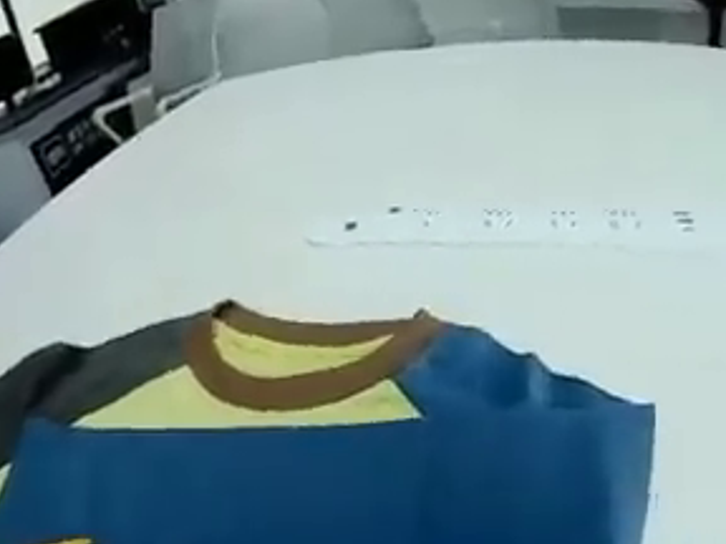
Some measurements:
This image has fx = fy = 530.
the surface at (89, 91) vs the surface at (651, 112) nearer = the surface at (651, 112)
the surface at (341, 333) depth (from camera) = 28.0 centimeters
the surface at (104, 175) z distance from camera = 66.5 centimeters
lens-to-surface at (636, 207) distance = 33.2 centimeters
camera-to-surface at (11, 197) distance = 178.5 centimeters
